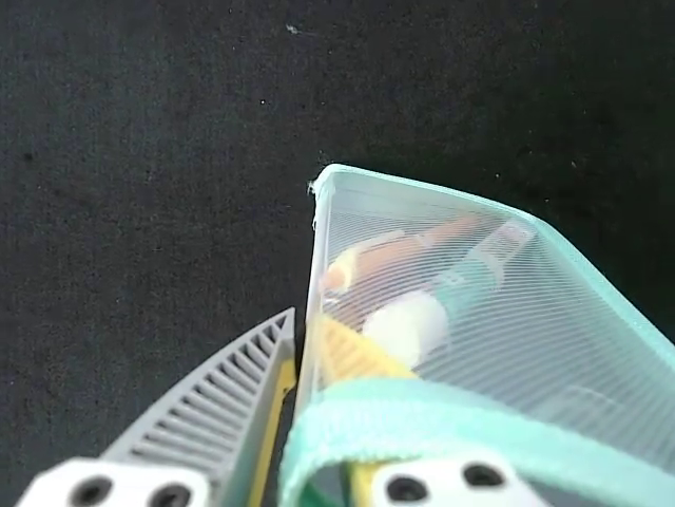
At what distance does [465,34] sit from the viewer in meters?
0.248

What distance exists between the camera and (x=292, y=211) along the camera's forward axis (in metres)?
0.254

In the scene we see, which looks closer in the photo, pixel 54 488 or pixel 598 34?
pixel 54 488

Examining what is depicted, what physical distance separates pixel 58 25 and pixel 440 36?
198 millimetres

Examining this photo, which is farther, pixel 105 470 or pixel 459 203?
pixel 459 203

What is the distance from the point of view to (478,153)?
0.825 feet

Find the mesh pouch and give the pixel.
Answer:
(485, 318)

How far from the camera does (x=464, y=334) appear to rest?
0.198 meters

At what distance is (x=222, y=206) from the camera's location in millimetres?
254

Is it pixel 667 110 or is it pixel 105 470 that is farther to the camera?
pixel 667 110

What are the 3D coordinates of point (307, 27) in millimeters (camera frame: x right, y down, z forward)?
(-9, -114, 249)

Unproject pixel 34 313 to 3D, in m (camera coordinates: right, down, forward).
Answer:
(-0.157, 0.035, 0.259)

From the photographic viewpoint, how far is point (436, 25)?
0.814 ft

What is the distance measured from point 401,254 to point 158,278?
129 mm

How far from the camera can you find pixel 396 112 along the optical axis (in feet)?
0.822

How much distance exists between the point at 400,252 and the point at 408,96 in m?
0.084

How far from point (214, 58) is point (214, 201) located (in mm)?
74

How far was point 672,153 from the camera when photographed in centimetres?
25.1
